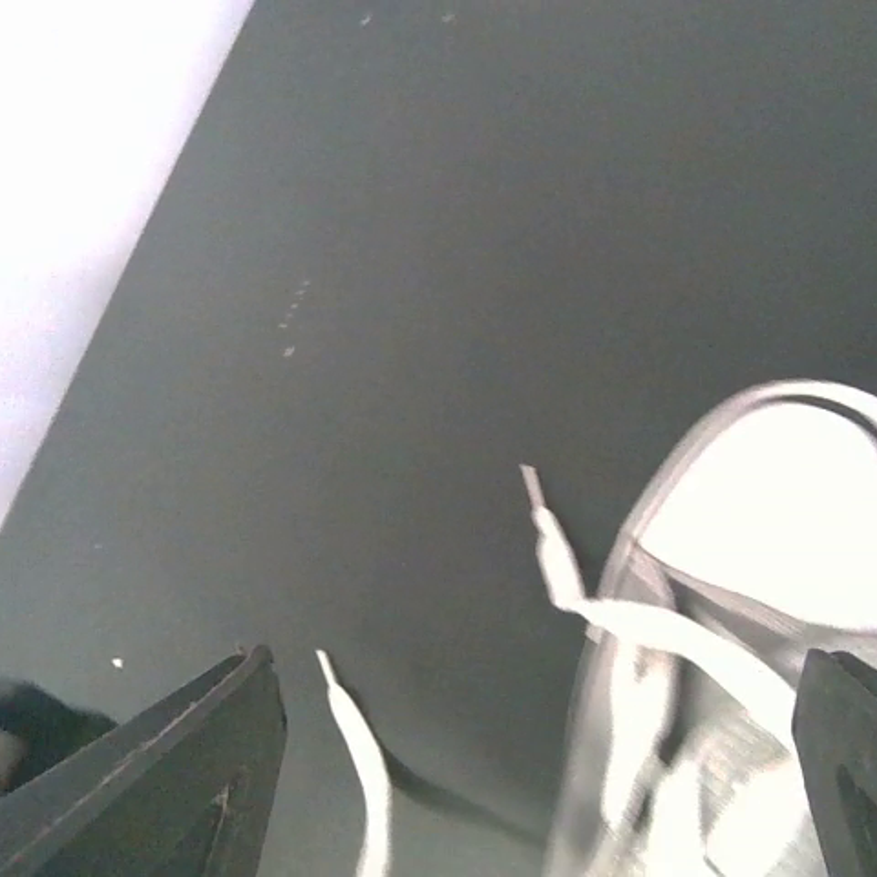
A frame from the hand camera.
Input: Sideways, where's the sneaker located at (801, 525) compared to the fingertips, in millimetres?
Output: 60 millimetres right
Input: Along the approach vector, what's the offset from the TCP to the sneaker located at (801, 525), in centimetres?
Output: 6.7 centimetres
